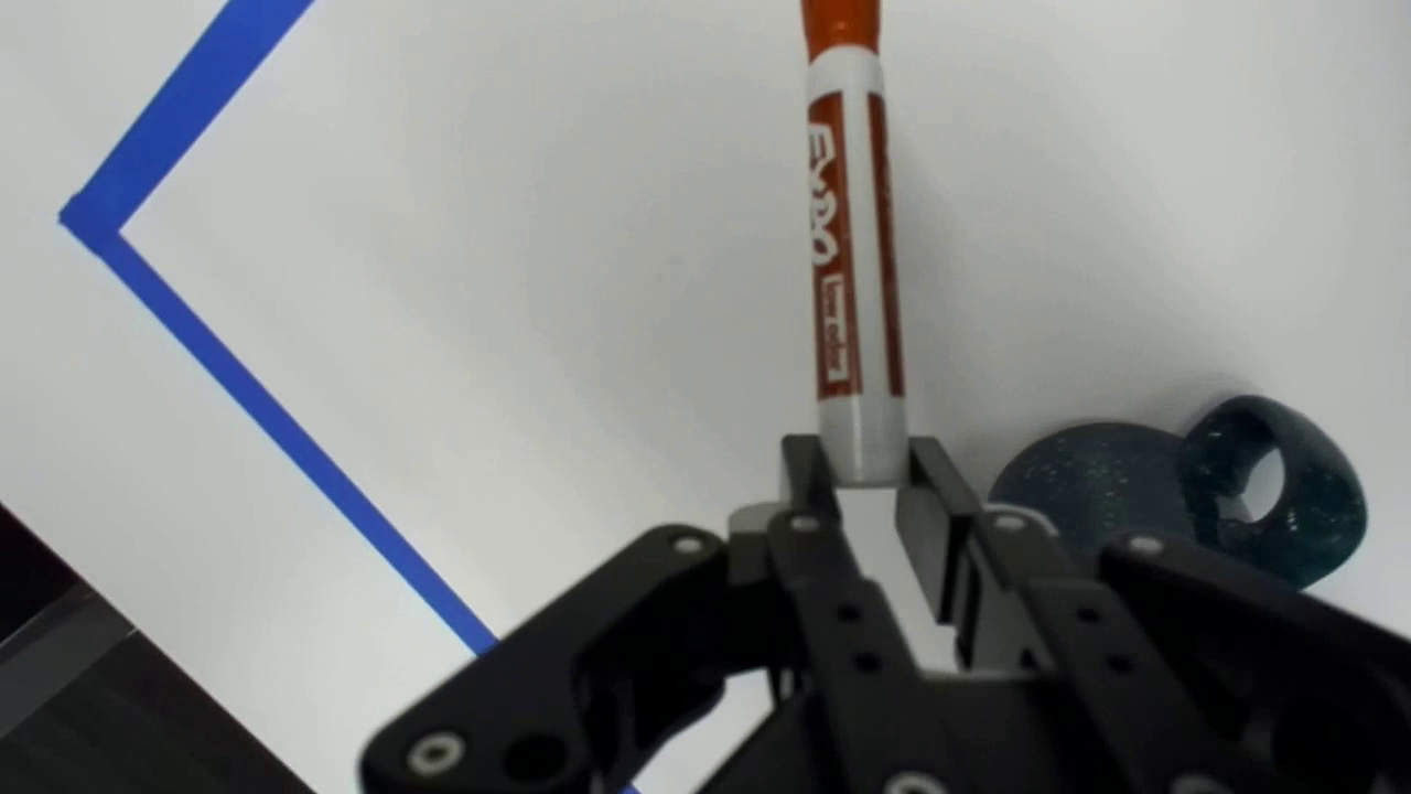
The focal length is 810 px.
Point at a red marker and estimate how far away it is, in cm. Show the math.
Pixel: (858, 244)
Edges: (811, 244), (893, 240)
Apparent span = √((893 - 811)² + (244 - 240)²) = 82 px
Actual span ≈ 1.6 cm
Distance = focal length × actual span / apparent span = 810 × 1.6 / 82 = 15.8 cm
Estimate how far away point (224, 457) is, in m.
0.442
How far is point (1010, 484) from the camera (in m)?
0.317
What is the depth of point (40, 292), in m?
0.420
